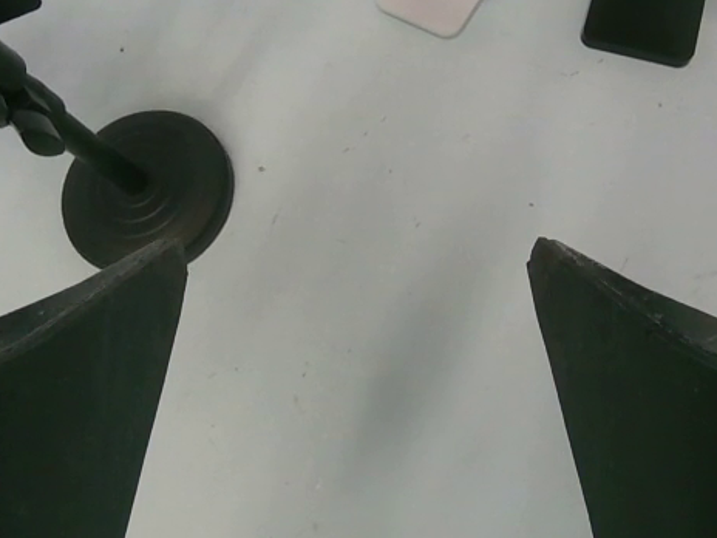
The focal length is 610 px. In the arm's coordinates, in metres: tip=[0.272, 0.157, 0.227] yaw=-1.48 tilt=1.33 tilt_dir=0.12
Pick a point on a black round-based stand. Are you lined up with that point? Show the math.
Black round-based stand: at (184, 201)
Spot straight below the gripper: (409, 372)
Gap right in the image ≈ -0.134 m
Gap up in the image ≈ 0.102 m
Image right, in the arm's axes = (cos(yaw), sin(yaw)) = (cos(-1.48), sin(-1.48)) = (0.091, -0.996)
Image up, in the arm's axes = (-sin(yaw), cos(yaw)) = (0.996, 0.091)
Move = gap right * image right + gap up * image up = -0.134 * (0.091, -0.996) + 0.102 * (0.996, 0.091) = (0.089, 0.143) m
Target = tip + move = (0.272, 0.157) + (0.089, 0.143) = (0.361, 0.300) m
Distance to move = sqrt(0.089^2 + 0.143^2) = 0.168 m
Lined up (within 0.02 m)? 0.168 >= 0.02, so no
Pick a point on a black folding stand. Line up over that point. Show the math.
Black folding stand: at (149, 180)
Spot straight below the gripper: (409, 372)
Gap right in the image ≈ -0.158 m
Gap up in the image ≈ 0.116 m
Image right, in the arm's axes = (cos(yaw), sin(yaw)) = (cos(-1.48), sin(-1.48)) = (0.091, -0.996)
Image up, in the arm's axes = (-sin(yaw), cos(yaw)) = (0.996, 0.091)
Move = gap right * image right + gap up * image up = -0.158 * (0.091, -0.996) + 0.116 * (0.996, 0.091) = (0.101, 0.168) m
Target = tip + move = (0.272, 0.157) + (0.101, 0.168) = (0.373, 0.325) m
Distance to move = sqrt(0.101^2 + 0.168^2) = 0.196 m
Lined up before the move (within 0.02 m)? 0.196 >= 0.02, so no
